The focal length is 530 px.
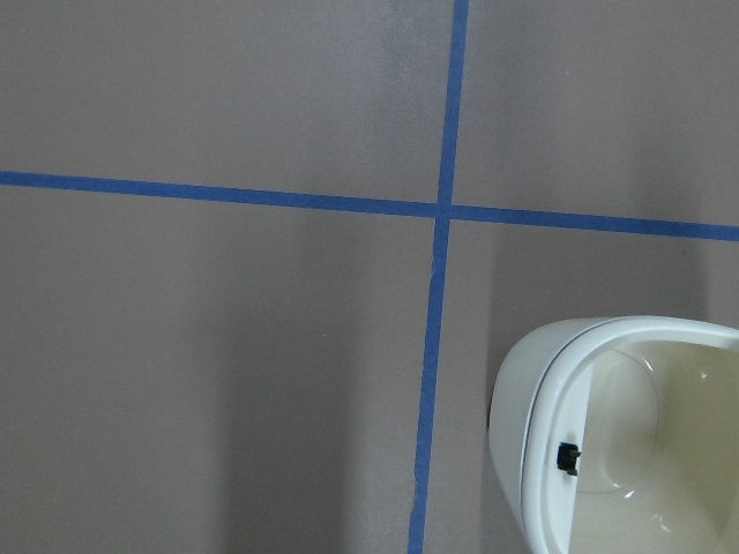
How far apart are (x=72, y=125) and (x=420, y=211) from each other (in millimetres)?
263

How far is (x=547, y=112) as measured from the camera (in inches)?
14.65

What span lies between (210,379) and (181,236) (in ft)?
0.34

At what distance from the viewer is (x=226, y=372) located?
0.37 m

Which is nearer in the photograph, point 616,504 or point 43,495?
point 616,504

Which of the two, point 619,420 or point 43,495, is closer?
point 619,420

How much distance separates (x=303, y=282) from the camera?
374mm

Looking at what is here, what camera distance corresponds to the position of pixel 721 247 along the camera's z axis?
0.36 m

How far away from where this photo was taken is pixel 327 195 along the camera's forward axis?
1.237ft

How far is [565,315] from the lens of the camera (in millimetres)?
364

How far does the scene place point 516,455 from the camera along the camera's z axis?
0.828 ft

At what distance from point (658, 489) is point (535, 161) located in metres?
0.23

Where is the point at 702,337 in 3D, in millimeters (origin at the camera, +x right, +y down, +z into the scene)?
(141, 27, 226)

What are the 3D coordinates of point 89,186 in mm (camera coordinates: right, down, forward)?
(-203, -64, 386)

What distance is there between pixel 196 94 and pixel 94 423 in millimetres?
246

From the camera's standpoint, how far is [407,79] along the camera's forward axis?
1.243 feet

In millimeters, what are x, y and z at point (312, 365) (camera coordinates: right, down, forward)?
(-40, 63, 371)

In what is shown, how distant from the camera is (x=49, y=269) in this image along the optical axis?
38.4 centimetres

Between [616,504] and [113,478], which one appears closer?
[616,504]

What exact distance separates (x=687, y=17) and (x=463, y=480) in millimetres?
357

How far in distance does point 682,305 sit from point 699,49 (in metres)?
0.18
